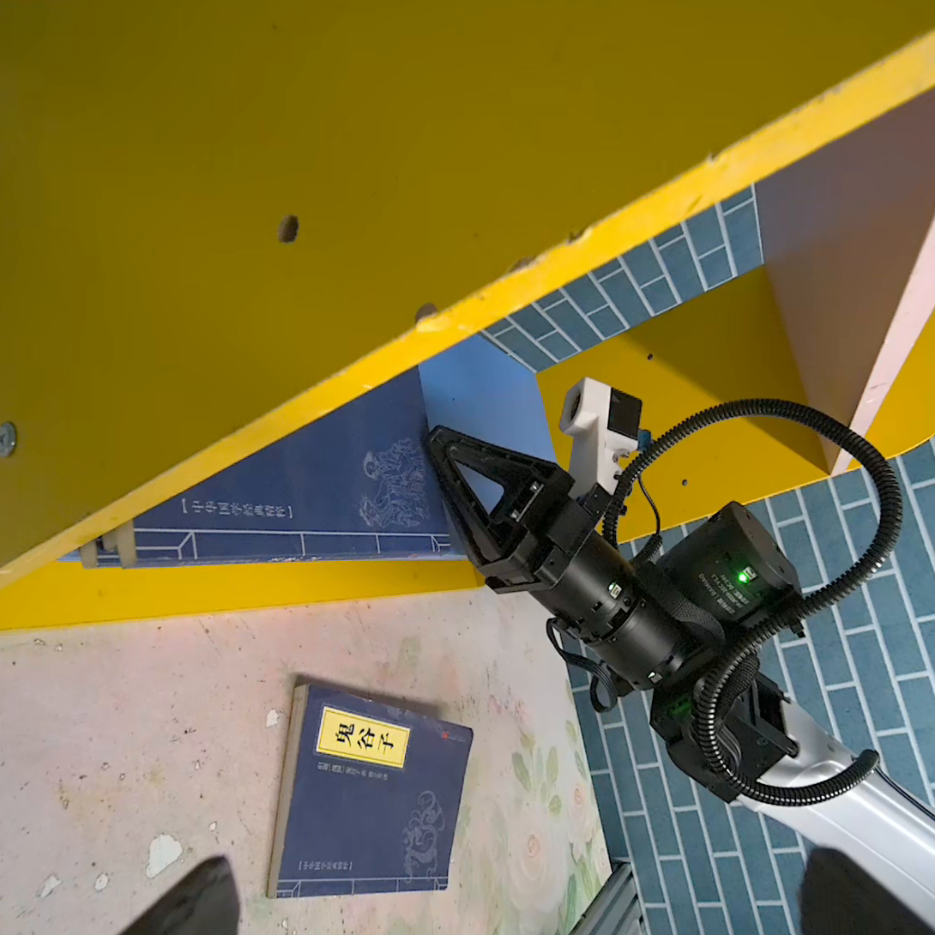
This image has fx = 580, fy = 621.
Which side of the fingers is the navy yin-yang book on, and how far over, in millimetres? Left by 108 millimetres
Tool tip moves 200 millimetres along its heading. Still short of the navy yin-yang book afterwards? Yes
